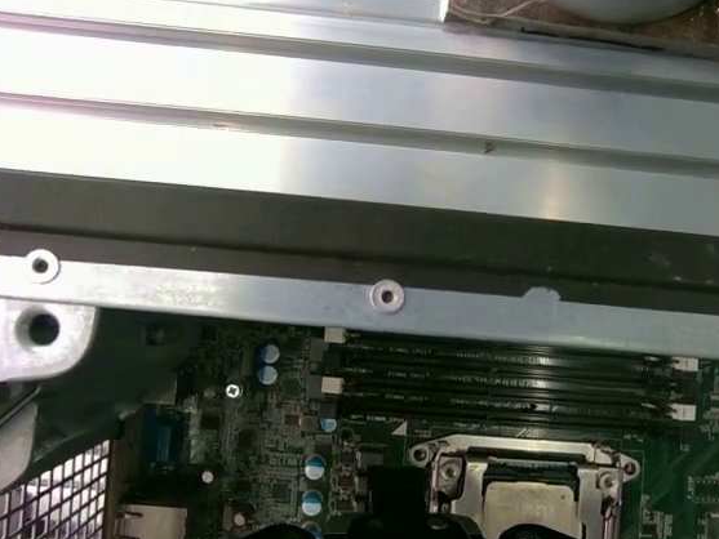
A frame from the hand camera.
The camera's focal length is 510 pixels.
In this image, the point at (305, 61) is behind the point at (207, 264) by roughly 181 millimetres.
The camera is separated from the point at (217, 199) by 74 millimetres.
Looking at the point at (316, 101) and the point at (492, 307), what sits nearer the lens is the point at (492, 307).
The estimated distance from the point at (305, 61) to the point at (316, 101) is 21 millimetres.
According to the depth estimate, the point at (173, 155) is 248 millimetres from the camera.
